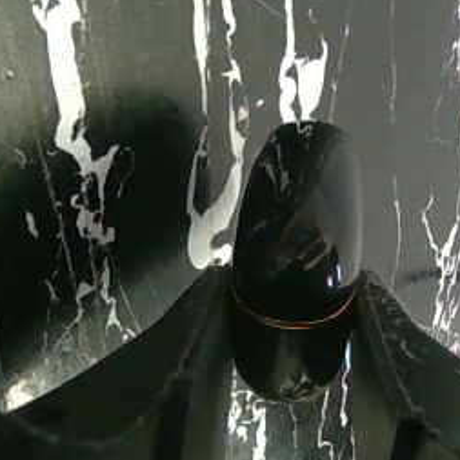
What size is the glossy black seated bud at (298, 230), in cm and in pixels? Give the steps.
Physical size: about 5.4 cm
Endpoints: (285, 398), (307, 123)
Size in pixels = sqrt((307 - 285)^2 + (398 - 123)^2) = 276 px
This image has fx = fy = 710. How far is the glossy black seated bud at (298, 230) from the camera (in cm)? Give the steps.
Depth = focal length * physical size / size in pixels = 710 * 5.4 / 276 = 13.9 cm
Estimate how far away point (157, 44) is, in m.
0.135
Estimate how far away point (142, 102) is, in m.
0.135
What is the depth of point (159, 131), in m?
0.141
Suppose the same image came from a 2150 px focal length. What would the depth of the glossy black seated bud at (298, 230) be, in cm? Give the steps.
Depth = focal length * physical size / size in pixels = 2150 * 5.4 / 276 = 42.1 cm
